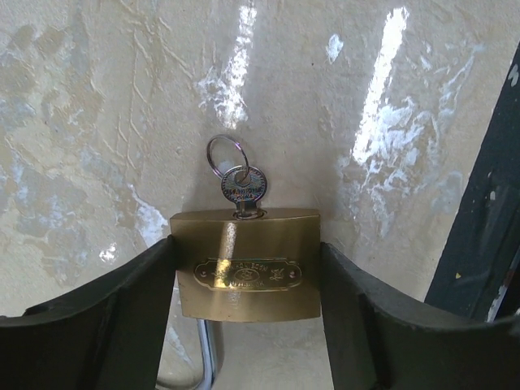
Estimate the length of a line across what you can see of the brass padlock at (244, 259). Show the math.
Physical span ~ 7.5 cm
Edge pixels: (244, 154), (244, 321)
Span in the image = 321 - 154 = 167 px
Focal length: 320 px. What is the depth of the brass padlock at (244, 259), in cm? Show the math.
Depth = focal length * physical span / span in the image = 320 * 7.5 / 167 = 14.4 cm
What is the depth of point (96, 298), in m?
0.081
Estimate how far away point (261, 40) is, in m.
0.132
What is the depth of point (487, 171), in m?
0.139
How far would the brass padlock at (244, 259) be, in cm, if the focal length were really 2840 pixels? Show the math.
Depth = focal length * physical span / span in the image = 2840 * 7.5 / 167 = 127.5 cm
